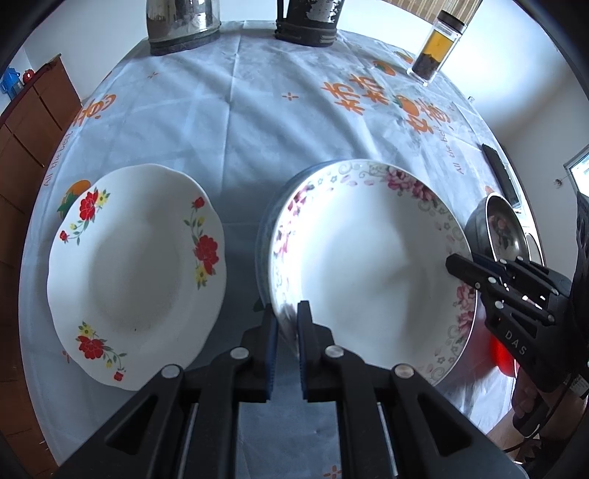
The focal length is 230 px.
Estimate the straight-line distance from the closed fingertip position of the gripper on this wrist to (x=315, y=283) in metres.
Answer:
0.032

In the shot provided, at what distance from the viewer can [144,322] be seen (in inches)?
5.70

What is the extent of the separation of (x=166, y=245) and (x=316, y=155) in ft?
0.548

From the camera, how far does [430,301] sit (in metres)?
0.164

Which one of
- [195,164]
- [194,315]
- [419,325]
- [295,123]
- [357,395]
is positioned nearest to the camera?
[357,395]

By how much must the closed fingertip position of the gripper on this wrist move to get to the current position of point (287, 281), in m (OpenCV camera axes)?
(0.000, -0.017, 0.006)

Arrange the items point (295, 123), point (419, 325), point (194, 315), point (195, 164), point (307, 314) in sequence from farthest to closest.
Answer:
point (295, 123) > point (195, 164) > point (419, 325) > point (194, 315) > point (307, 314)

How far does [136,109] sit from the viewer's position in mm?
210

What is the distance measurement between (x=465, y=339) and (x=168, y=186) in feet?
0.906

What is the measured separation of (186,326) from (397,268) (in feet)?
0.551

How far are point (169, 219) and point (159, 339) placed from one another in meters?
0.095

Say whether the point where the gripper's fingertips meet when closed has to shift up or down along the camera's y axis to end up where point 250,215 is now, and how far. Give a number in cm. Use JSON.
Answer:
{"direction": "up", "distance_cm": 6.6}

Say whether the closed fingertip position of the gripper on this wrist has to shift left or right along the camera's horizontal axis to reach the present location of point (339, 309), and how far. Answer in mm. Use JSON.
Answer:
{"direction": "right", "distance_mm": 37}

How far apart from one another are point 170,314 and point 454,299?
0.767 ft

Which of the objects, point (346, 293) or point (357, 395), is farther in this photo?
point (346, 293)

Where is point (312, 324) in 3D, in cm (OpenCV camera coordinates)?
(1.1, 3.3, 9.9)

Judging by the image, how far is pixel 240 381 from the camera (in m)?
0.068

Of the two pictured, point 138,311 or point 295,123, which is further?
point 295,123

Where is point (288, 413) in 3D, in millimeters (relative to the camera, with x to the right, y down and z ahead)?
(0, 127, 144)

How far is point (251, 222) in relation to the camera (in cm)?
18.5

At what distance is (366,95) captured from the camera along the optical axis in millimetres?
273

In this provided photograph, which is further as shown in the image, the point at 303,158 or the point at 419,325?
the point at 303,158

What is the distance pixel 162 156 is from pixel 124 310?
6.12 inches

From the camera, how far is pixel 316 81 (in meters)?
0.262

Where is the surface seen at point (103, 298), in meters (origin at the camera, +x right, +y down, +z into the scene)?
(-0.160, 0.040, 0.143)

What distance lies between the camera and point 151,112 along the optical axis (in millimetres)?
210

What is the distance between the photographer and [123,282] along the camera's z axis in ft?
0.496
